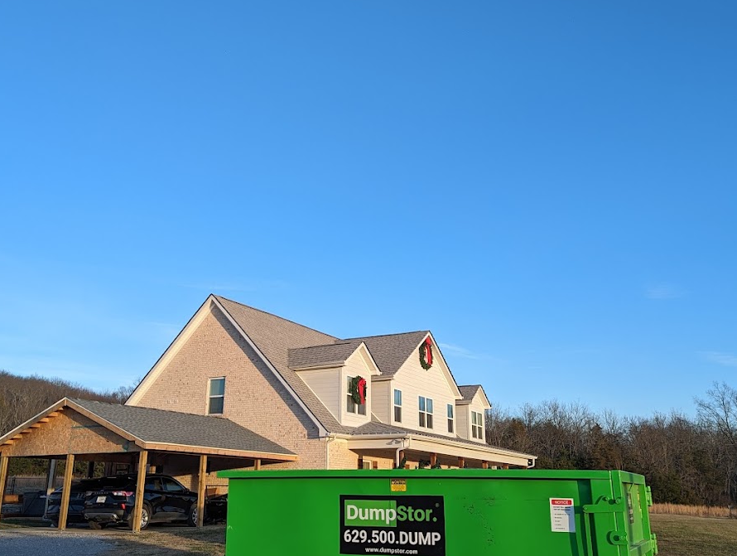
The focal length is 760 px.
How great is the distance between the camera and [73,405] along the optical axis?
22.7 metres

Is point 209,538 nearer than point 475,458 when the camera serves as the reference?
Yes

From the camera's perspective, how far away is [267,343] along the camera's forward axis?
3092 cm

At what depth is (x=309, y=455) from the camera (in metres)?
27.3

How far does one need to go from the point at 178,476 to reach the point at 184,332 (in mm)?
5662

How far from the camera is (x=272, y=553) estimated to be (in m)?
8.45

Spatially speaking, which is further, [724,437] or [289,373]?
[724,437]

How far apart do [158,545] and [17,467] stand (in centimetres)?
5000

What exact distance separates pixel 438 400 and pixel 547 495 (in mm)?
29344

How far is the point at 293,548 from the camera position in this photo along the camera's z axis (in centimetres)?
837

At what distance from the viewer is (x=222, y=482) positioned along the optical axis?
2976cm

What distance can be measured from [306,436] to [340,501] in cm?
1955

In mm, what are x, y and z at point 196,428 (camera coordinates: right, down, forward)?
(-5646, 4969, 25005)

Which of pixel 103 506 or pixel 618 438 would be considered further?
pixel 618 438

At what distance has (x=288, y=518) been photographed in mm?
8466

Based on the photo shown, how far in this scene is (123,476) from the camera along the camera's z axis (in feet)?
82.6

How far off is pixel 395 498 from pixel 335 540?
822 millimetres

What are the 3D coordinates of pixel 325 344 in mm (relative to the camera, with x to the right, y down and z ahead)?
(-2023, 3097, 35153)

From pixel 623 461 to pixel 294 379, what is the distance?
40005mm

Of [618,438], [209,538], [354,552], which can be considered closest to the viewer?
[354,552]

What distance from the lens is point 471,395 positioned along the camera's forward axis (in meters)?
40.2

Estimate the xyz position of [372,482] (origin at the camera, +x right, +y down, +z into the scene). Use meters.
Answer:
(0.04, 2.19, 8.22)

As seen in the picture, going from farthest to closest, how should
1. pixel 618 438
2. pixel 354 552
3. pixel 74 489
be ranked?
pixel 618 438 > pixel 74 489 > pixel 354 552
